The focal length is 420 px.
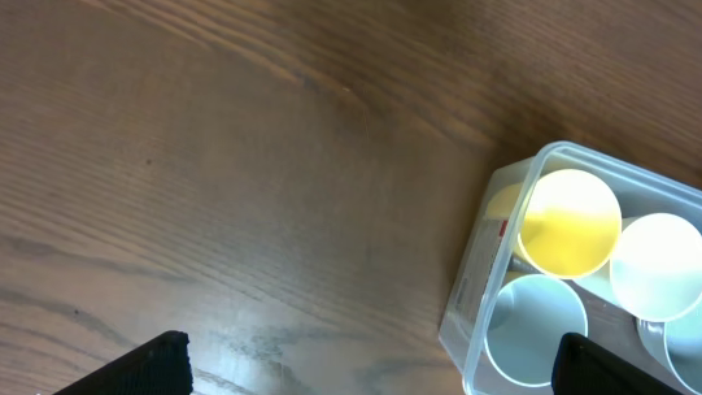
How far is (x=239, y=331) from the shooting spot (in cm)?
34.6

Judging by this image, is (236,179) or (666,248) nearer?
(666,248)

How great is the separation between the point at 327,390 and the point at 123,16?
345 mm

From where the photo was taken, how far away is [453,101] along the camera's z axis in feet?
1.21

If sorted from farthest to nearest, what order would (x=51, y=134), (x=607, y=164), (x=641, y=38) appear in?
(x=641, y=38), (x=51, y=134), (x=607, y=164)

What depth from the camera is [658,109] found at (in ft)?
1.27

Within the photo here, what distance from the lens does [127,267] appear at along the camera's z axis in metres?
0.34

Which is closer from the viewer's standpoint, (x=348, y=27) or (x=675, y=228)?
(x=675, y=228)

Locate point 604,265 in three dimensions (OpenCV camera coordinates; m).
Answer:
(0.175, 0.047, 0.283)

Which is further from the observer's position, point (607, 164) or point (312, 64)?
point (312, 64)

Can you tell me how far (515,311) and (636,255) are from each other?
0.10 meters

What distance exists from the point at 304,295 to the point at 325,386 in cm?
8.0

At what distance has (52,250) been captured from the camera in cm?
33.2

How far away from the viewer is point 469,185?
1.208 ft

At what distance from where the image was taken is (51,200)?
1.091 ft

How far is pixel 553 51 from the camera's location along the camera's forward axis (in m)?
0.38

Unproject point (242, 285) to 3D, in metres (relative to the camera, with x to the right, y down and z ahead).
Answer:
(-0.089, 0.072, 0.347)

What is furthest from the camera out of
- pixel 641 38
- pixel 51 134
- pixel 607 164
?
pixel 641 38

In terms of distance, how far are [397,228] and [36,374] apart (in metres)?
0.31

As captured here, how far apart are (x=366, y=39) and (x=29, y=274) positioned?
32.7cm

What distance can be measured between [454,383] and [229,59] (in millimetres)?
336

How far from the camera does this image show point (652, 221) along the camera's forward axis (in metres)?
0.28

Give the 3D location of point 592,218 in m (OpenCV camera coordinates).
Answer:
(0.164, 0.014, 0.279)
